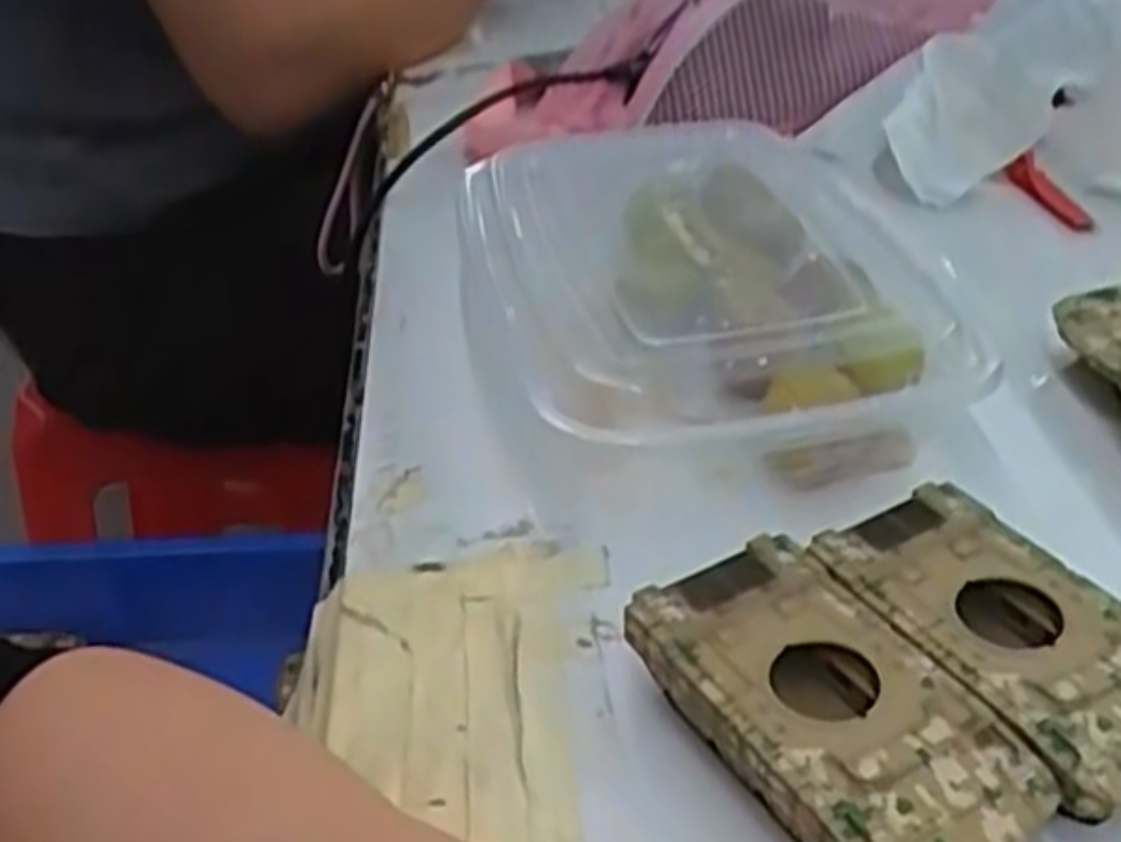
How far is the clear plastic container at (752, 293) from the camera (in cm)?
42.4
